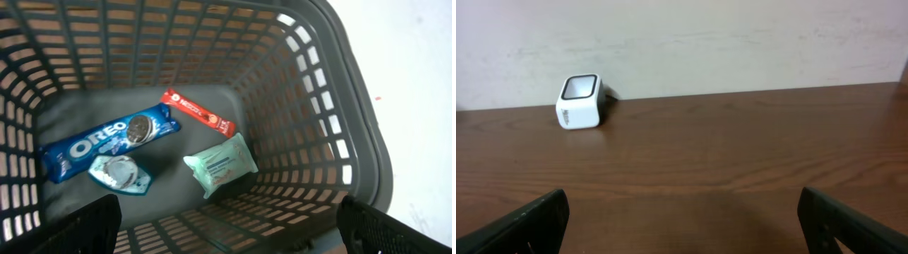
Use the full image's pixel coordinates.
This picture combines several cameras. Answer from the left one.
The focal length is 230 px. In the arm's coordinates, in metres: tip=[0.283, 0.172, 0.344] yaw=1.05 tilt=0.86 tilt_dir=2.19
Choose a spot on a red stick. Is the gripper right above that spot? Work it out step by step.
Red stick: pixel (198, 112)
Where the gripper would land: (138, 200)
Error right in the image ≈ 0.090 m
Error up in the image ≈ 0.165 m
Image right, in the arm's axes = (cos(yaw), sin(yaw)) = (cos(1.05), sin(1.05)) = (0.498, 0.867)
Image up, in the arm's axes = (-sin(yaw), cos(yaw)) = (-0.867, 0.498)
Move = error right · image right + error up · image up = 0.090 · (0.498, 0.867) + 0.165 · (-0.867, 0.498) = (-0.098, 0.160) m
Target = tip + move = (0.283, 0.172) + (-0.098, 0.160) = (0.185, 0.332) m
Distance to move = √((-0.098)² + 0.160²) = 0.188 m
Lined up (within 0.02 m)? 0.188 ≥ 0.02, so no
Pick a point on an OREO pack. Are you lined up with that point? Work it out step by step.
OREO pack: pixel (106, 144)
Where the gripper would land: (138, 200)
Error right in the image ≈ -0.059 m
Error up in the image ≈ 0.083 m
Image right, in the arm's axes = (cos(yaw), sin(yaw)) = (cos(1.05), sin(1.05)) = (0.498, 0.867)
Image up, in the arm's axes = (-sin(yaw), cos(yaw)) = (-0.867, 0.498)
Move = error right · image right + error up · image up = -0.059 · (0.498, 0.867) + 0.083 · (-0.867, 0.498) = (-0.101, -0.010) m
Target = tip + move = (0.283, 0.172) + (-0.101, -0.010) = (0.182, 0.162) m
Distance to move = √((-0.101)² + (-0.010)²) = 0.101 m
Lined up (within 0.02 m)? 0.101 ≥ 0.02, so no
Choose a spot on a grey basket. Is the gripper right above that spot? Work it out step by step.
Grey basket: pixel (339, 106)
Where the gripper would land: (138, 200)
Error right in the image ≈ 0.215 m
Error up in the image ≈ 0.125 m
Image right, in the arm's axes = (cos(yaw), sin(yaw)) = (cos(1.05), sin(1.05)) = (0.498, 0.867)
Image up, in the arm's axes = (-sin(yaw), cos(yaw)) = (-0.867, 0.498)
Move = error right · image right + error up · image up = 0.215 · (0.498, 0.867) + 0.125 · (-0.867, 0.498) = (-0.001, 0.249) m
Target = tip + move = (0.283, 0.172) + (-0.001, 0.249) = (0.282, 0.421) m
Distance to move = √((-0.001)² + 0.249²) = 0.249 m
Lined up (within 0.02 m)? 0.249 ≥ 0.02, so no
